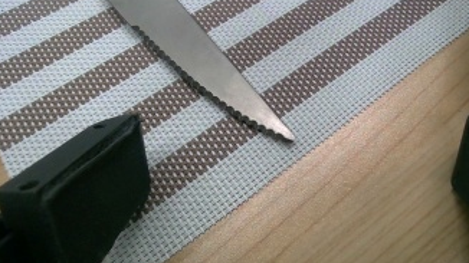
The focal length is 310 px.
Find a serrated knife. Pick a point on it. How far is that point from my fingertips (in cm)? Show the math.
Where the fingertips would meet: at (308, 136), depth ≈ 11.2 cm
Serrated knife: at (192, 51), depth ≈ 11.1 cm
Forward = object depth - fingertip depth = 11.1 - 11.2 = -0.1 cm
Right of the fingertips ≈ -4.1 cm
Down from the fingertips ≈ -3.0 cm
Total distance = √(forward² + right² + down²) = √((-0.1)² + (-4.1)² + (-3.0)²) = 5.1 cm
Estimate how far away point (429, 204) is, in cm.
9.4
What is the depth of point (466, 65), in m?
0.11
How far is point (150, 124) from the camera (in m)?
0.10
